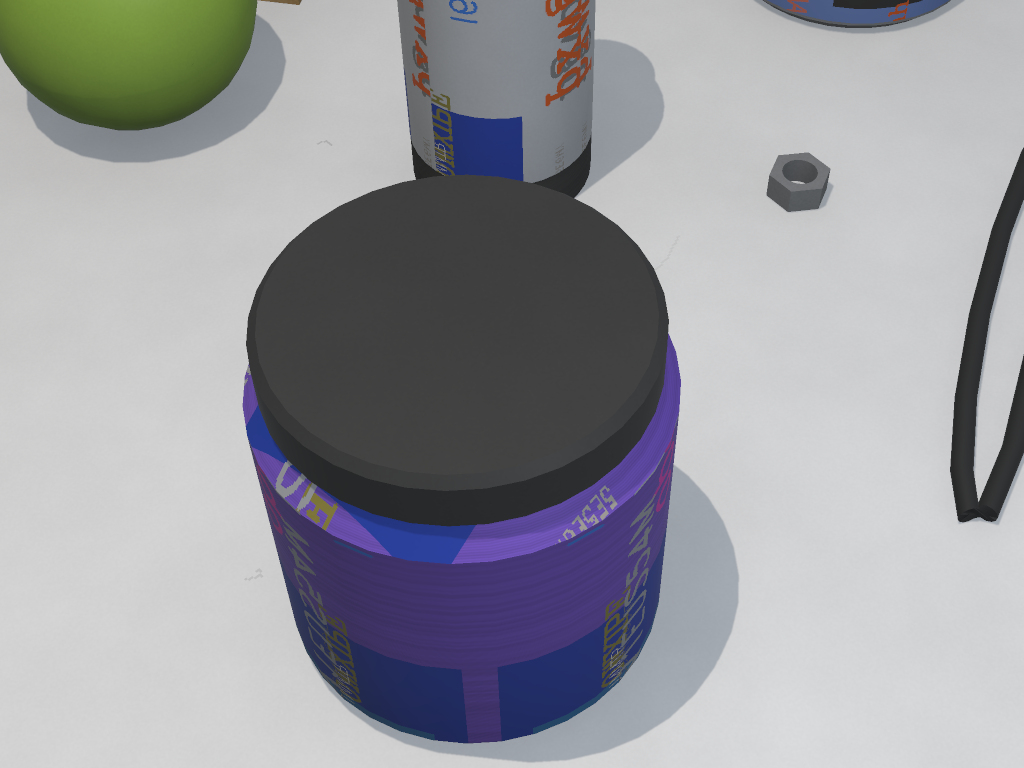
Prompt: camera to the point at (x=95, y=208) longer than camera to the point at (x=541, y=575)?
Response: yes

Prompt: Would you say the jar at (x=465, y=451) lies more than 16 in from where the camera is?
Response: no

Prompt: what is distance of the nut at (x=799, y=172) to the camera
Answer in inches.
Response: ~18 in

